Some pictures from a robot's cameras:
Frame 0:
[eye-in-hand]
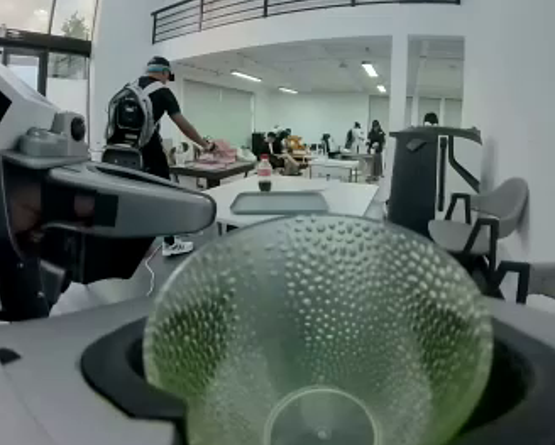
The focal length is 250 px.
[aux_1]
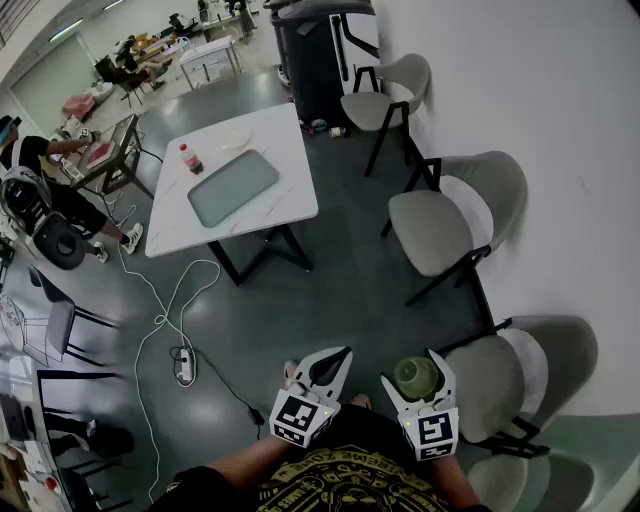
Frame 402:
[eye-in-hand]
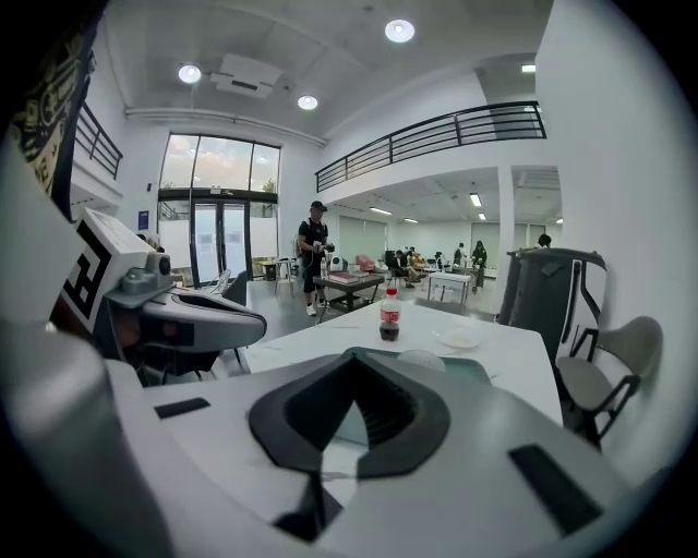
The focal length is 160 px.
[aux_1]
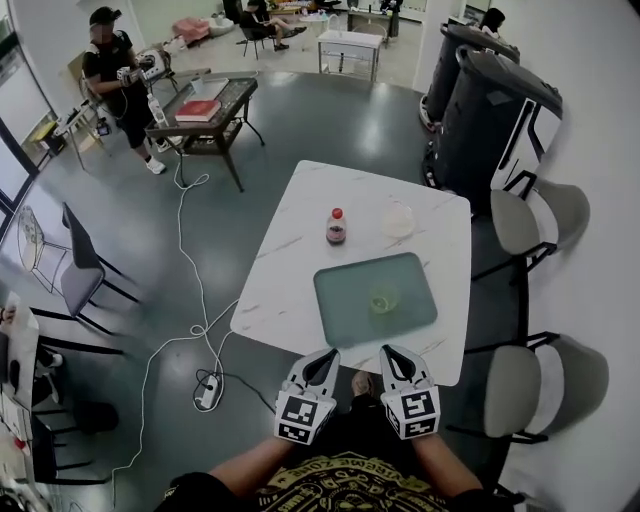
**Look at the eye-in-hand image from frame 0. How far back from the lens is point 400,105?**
approx. 9.4 ft

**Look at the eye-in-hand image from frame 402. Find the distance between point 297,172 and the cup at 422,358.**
approx. 21.2 ft

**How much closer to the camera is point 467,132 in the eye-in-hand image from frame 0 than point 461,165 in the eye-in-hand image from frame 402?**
2.5 ft

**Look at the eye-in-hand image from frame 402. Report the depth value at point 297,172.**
approx. 16.6 ft

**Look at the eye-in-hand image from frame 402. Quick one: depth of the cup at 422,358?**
approx. 0.8 ft

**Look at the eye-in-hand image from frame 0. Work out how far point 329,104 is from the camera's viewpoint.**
approx. 20.7 ft

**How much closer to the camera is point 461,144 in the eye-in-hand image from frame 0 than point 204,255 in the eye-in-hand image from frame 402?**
7.5 ft

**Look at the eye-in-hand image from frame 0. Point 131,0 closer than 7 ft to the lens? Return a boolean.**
false

